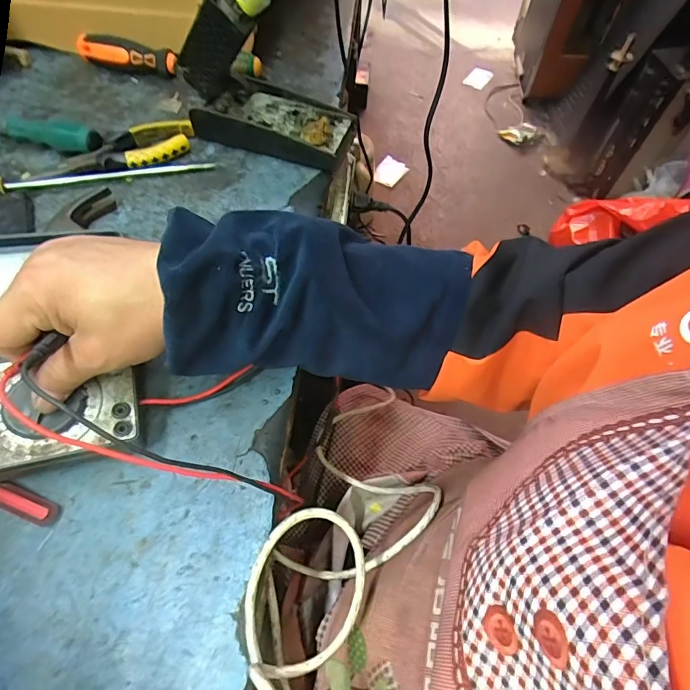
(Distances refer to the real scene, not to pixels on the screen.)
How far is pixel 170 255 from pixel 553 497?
229 millimetres

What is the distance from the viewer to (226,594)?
28.8 cm

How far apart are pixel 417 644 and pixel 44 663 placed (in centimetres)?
22.4

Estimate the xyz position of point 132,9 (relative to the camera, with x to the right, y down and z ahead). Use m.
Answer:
(-0.239, -0.377, 0.512)

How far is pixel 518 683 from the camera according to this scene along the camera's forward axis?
17.2 centimetres

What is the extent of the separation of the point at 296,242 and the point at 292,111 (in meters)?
0.28

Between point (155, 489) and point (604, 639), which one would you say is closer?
point (604, 639)

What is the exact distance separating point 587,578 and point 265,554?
19.8cm

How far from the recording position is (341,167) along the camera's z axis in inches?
19.57

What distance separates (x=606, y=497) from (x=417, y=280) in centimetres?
18.3

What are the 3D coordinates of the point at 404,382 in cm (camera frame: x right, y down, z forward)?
(4.4, 2.7, 33.7)

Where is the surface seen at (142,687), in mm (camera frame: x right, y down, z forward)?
(-118, 200, 267)

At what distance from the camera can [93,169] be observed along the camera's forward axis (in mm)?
446

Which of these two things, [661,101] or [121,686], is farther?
[661,101]

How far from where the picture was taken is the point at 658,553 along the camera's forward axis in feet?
0.46

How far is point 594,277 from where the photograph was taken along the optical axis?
0.28m

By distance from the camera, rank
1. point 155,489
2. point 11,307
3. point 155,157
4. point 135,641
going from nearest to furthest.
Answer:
point 11,307
point 135,641
point 155,489
point 155,157

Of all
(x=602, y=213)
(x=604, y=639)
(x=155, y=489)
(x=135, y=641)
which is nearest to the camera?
(x=604, y=639)

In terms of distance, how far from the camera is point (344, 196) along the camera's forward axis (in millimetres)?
495

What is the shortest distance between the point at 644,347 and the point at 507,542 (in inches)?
4.41

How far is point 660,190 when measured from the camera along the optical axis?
1.49 metres

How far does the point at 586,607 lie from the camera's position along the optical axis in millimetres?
146

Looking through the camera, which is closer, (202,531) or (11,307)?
(11,307)
